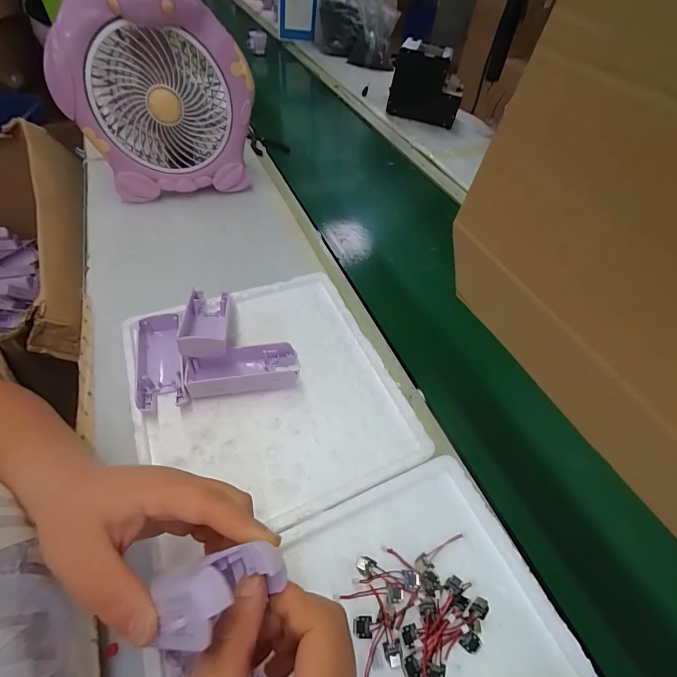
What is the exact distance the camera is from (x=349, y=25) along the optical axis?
117.3 cm

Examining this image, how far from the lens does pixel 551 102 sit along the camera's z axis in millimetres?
162

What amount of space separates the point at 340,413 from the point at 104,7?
582 millimetres

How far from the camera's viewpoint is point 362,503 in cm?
29.6

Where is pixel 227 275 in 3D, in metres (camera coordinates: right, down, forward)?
(-0.183, -0.103, 0.564)

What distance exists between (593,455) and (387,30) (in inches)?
52.84

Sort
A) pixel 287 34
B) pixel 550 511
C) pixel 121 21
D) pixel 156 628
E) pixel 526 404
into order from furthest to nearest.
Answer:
pixel 287 34
pixel 121 21
pixel 526 404
pixel 550 511
pixel 156 628

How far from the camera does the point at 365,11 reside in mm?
1108

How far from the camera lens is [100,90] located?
1.718ft

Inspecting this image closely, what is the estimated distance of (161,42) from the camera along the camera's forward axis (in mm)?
471

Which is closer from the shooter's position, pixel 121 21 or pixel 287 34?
pixel 121 21

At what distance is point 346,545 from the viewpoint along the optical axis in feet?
0.911

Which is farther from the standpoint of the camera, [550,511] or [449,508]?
[550,511]

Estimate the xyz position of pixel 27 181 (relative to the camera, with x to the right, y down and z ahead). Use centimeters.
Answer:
(-72.2, -36.3, 79.8)

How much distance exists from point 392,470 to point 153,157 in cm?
60.1

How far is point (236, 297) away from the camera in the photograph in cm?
43.2

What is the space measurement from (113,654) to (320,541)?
0.523 feet

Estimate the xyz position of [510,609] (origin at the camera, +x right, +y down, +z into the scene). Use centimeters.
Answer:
(13.1, 20.6, 26.2)

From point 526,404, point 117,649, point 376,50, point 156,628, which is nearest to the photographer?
point 156,628

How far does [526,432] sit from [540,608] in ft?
0.542

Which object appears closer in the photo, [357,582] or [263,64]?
[357,582]

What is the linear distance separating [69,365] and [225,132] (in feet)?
1.376

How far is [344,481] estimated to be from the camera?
1.004 ft
